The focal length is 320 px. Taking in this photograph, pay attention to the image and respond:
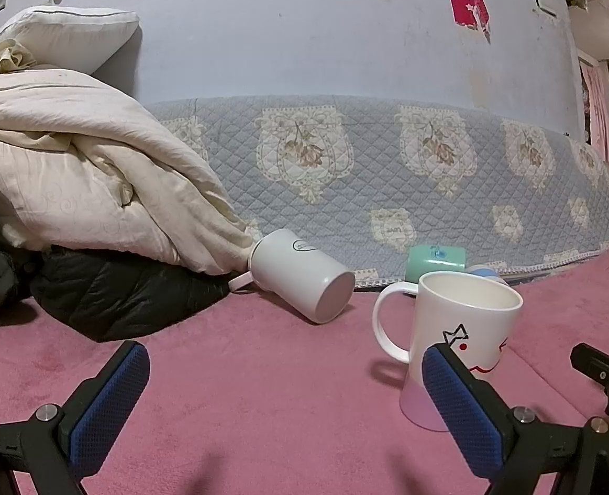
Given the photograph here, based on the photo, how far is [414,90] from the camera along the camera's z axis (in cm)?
69.9

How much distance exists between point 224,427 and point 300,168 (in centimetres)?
51.0

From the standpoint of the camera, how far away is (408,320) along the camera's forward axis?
0.398m

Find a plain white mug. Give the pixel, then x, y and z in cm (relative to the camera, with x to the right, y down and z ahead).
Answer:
[300, 275], at (-0.4, 3.2, 36.5)

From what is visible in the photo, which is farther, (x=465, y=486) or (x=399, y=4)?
(x=399, y=4)

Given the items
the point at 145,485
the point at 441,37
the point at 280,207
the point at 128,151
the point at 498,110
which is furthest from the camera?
the point at 498,110

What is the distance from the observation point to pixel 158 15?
60.1 centimetres

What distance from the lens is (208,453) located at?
16.5 centimetres

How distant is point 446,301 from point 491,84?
2.728 feet

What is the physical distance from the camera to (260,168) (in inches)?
24.11

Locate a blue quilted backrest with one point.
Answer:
(390,162)

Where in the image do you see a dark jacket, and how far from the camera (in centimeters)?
[112,294], 29.7 centimeters

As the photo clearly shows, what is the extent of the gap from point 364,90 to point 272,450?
73.8 cm

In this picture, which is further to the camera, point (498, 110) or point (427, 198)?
point (498, 110)

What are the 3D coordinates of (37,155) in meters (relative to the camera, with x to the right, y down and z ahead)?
(-0.305, -0.108, 0.266)

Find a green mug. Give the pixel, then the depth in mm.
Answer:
[434, 262], 446 mm

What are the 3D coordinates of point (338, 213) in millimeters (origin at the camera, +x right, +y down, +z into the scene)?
(65, -65, 614)

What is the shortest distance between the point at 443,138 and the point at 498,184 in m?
0.172

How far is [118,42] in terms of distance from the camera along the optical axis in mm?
549

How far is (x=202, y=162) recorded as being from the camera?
0.432 metres

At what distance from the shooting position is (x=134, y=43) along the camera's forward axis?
0.614 meters
